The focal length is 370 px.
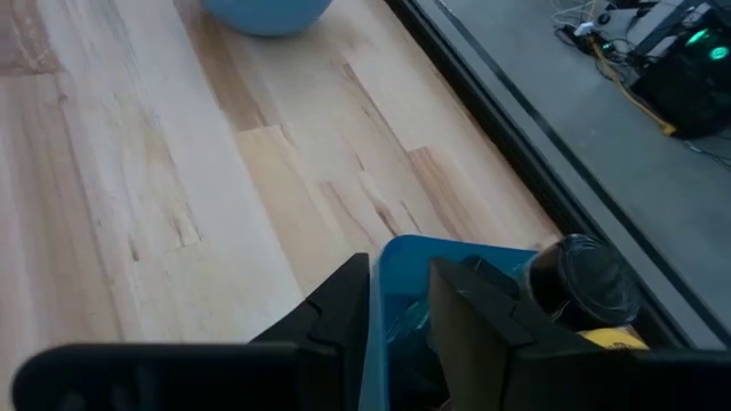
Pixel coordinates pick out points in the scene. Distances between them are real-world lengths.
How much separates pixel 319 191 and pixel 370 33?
0.700 ft

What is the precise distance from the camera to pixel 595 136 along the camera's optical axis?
2022mm

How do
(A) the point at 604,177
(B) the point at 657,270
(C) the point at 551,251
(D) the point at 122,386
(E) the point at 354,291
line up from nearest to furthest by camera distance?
(D) the point at 122,386 < (E) the point at 354,291 < (C) the point at 551,251 < (B) the point at 657,270 < (A) the point at 604,177

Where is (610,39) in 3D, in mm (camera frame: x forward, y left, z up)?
(2622, -1739, 1204)

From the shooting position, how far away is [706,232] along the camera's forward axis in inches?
72.72

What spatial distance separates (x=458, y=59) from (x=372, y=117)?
0.415 feet

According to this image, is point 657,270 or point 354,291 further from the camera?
point 657,270

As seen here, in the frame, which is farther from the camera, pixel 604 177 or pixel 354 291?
pixel 604 177

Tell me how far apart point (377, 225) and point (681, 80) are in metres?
2.795

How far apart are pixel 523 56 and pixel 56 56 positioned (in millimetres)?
2443

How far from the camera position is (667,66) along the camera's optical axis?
2246mm

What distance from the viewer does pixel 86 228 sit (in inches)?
8.68

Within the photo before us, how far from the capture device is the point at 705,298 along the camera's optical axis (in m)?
1.602

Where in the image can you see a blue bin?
(458, 256)

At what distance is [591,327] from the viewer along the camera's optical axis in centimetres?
16.0

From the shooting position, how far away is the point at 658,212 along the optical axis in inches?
71.92

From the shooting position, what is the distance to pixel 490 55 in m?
2.157

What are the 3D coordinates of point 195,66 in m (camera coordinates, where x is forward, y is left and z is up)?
(0.307, 0.141, 0.118)
